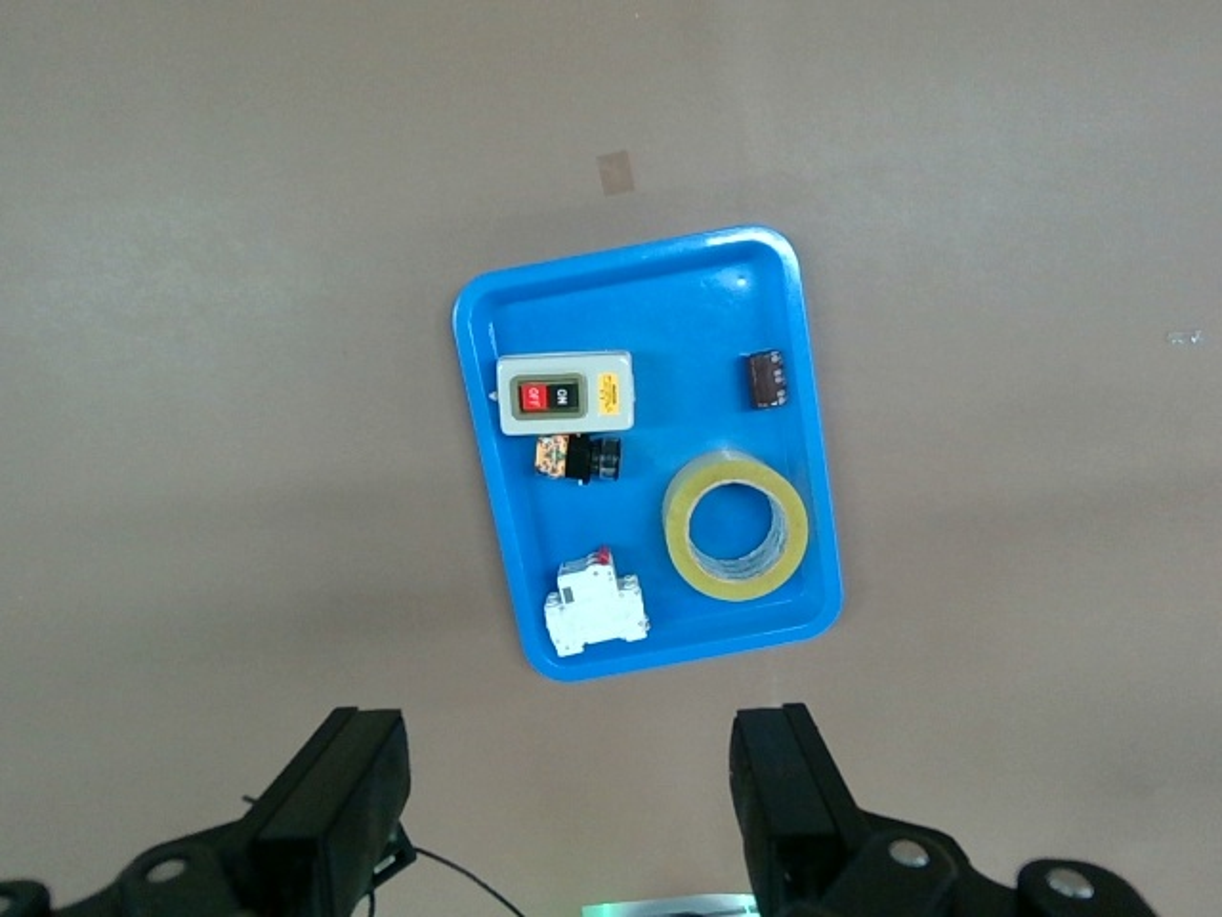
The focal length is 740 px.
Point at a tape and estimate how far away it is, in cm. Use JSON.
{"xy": [745, 577], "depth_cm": 58.7}
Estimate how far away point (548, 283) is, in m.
0.560
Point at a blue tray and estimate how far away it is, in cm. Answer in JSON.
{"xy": [690, 304], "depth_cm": 58.3}
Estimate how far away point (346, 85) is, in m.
0.547
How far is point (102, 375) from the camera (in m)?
0.585
